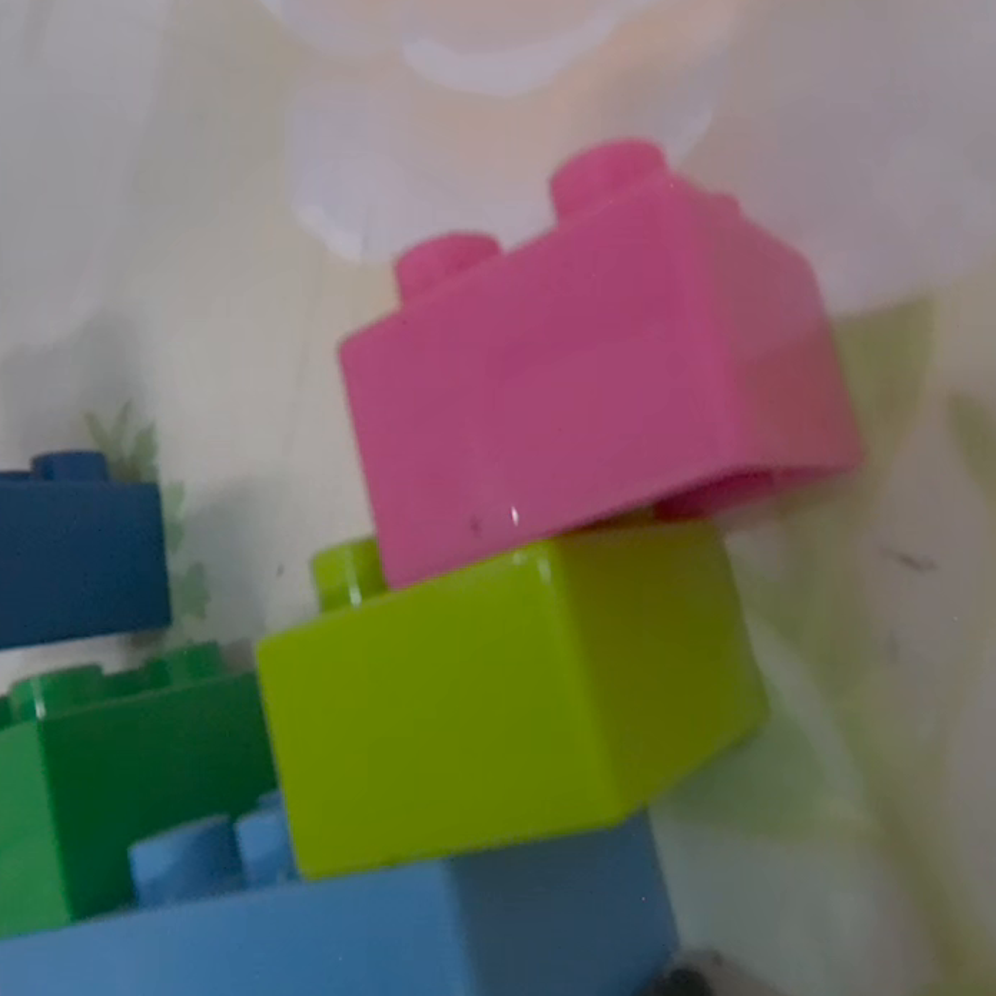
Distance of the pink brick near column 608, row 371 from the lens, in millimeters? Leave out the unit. 69
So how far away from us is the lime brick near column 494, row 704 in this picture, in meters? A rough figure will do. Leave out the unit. 0.07
